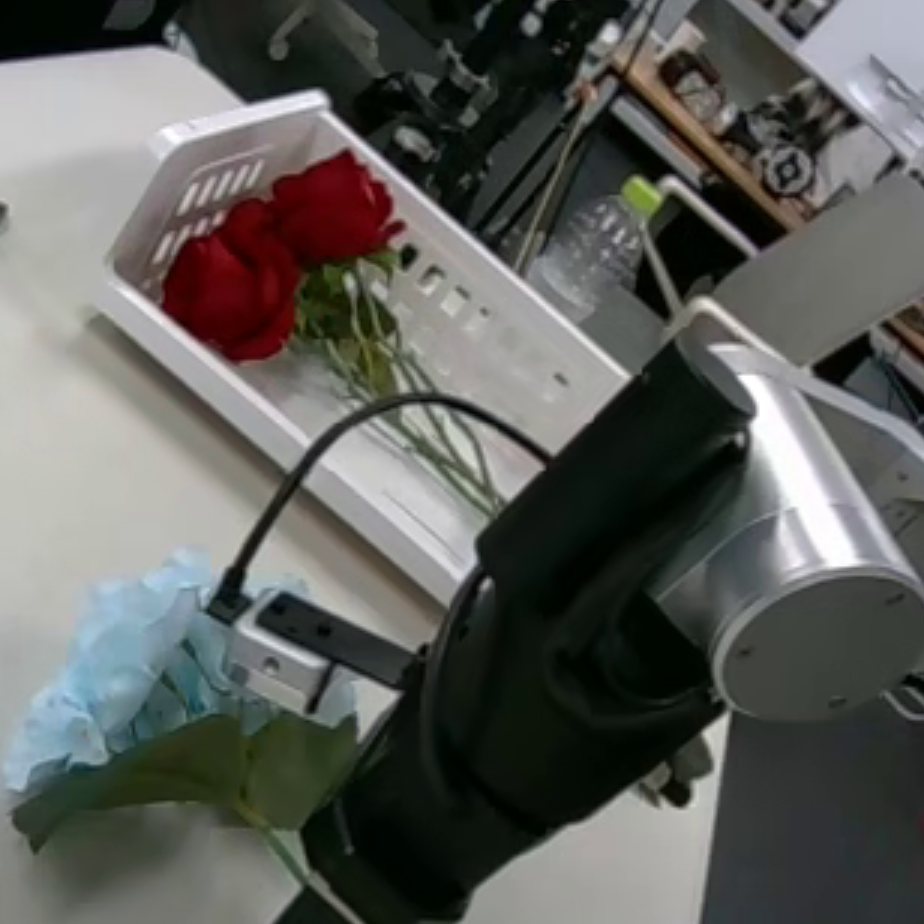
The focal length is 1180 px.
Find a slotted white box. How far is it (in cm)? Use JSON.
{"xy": [463, 316], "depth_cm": 89.6}
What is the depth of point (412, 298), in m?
0.901
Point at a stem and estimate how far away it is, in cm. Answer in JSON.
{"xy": [274, 841], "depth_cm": 52.4}
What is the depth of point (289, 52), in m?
3.585
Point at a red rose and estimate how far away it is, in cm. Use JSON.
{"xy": [334, 208], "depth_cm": 77.2}
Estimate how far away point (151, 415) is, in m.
0.691
